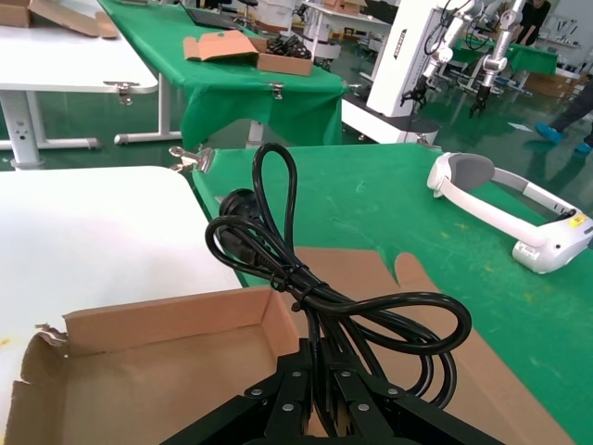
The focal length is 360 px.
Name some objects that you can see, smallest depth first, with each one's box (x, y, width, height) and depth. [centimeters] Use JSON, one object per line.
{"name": "cardboard box", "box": [5, 249, 568, 196], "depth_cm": 30.3}
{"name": "white vr headset", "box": [427, 153, 166, 120], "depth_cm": 48.7}
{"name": "metal clamp", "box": [169, 146, 46, 27], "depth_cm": 56.5}
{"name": "metal clamp", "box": [104, 82, 35, 24], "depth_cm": 79.3}
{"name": "metal clamp", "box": [266, 82, 18, 18], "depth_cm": 105.8}
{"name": "cardboard box", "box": [183, 30, 129, 46], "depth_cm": 115.4}
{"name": "black laptop", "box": [180, 1, 62, 30], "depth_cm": 156.9}
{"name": "cardboard box", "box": [525, 73, 62, 25], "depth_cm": 489.4}

